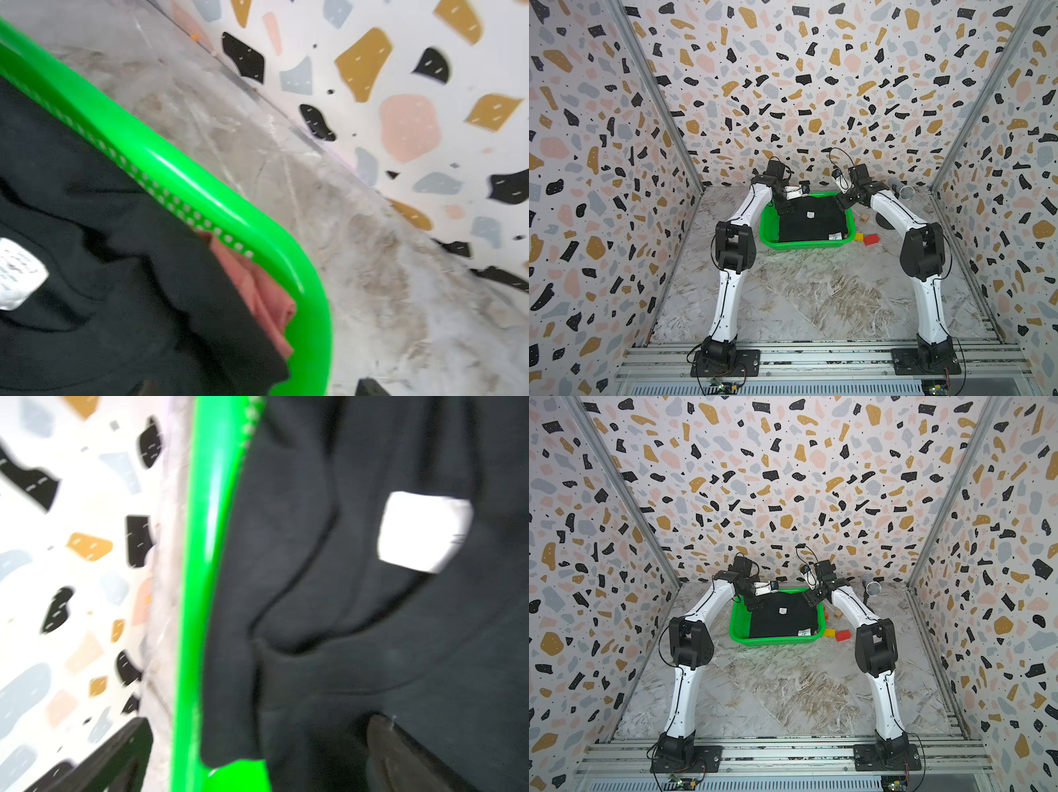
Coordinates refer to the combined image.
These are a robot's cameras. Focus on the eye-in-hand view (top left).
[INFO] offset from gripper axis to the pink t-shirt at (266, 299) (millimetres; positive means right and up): (3, 1)
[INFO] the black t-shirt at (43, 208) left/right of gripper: left
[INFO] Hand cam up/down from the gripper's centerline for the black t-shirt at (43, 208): up
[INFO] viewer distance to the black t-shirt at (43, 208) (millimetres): 138
